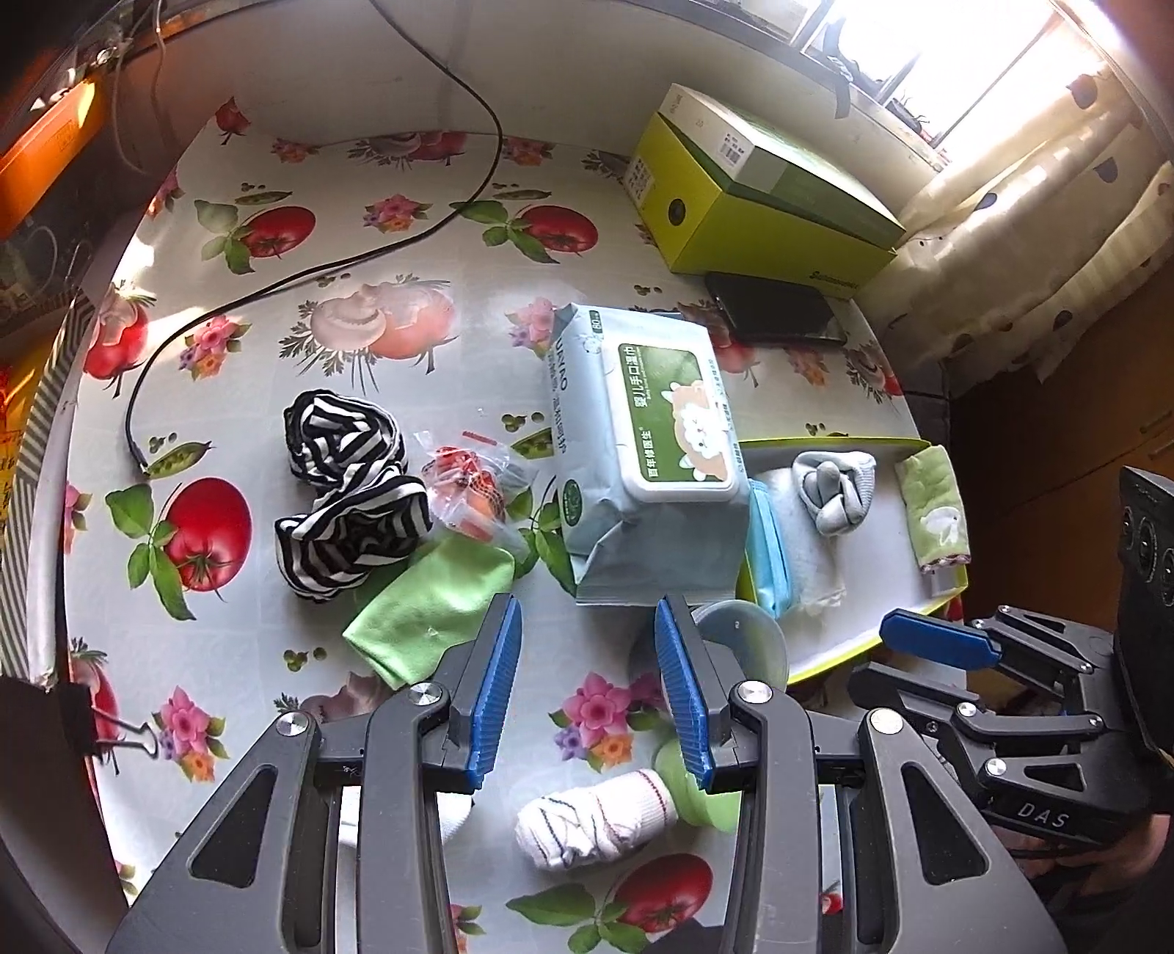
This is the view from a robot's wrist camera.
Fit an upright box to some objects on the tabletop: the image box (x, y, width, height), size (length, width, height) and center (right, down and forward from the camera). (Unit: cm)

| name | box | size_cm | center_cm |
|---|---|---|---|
| white sock | [515, 769, 162, 102] | [7.7, 4.1, 4.5] | [0.1, 17.2, 18.3] |
| black white striped scrunchie | [274, 390, 157, 212] | [10.9, 8.1, 5.3] | [-12.7, 0.1, 20.2] |

